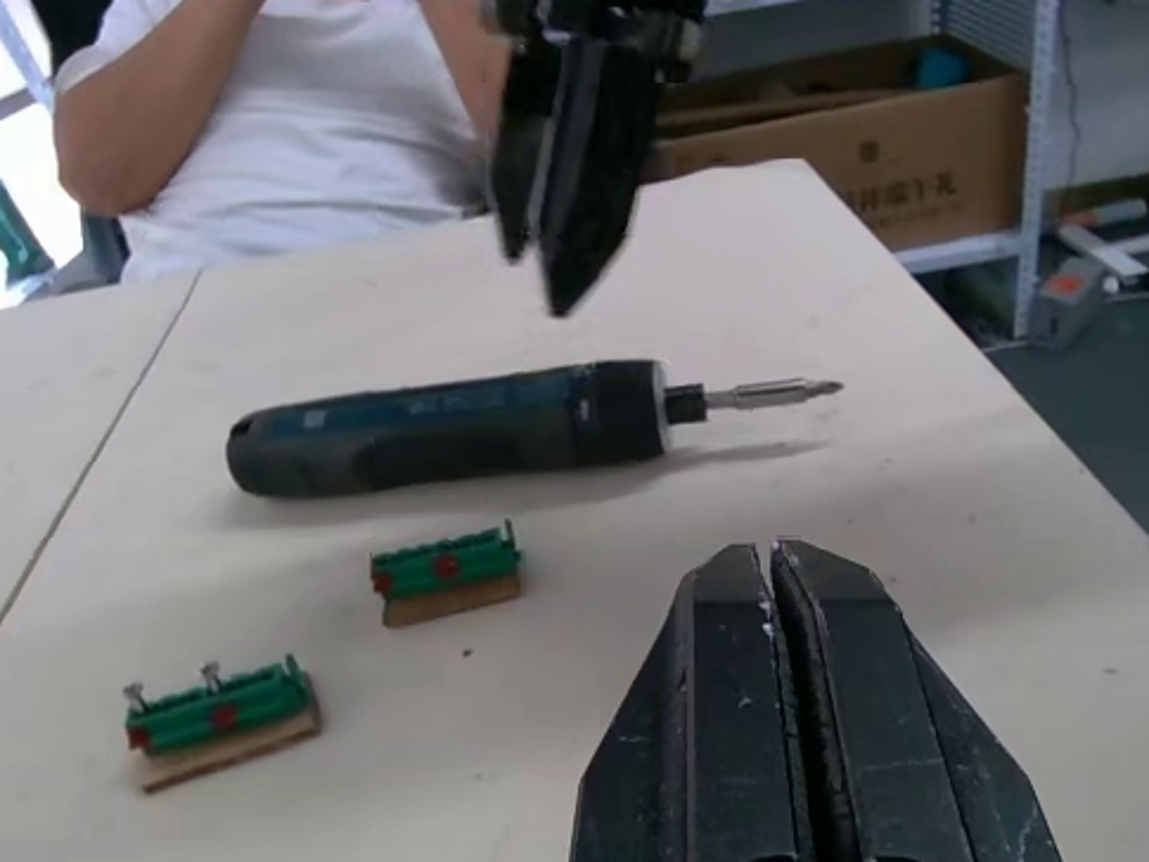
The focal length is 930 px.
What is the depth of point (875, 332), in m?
0.406
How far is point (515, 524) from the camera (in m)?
0.329
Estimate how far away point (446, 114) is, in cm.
90.1
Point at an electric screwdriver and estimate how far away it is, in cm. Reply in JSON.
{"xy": [605, 410], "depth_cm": 33.1}
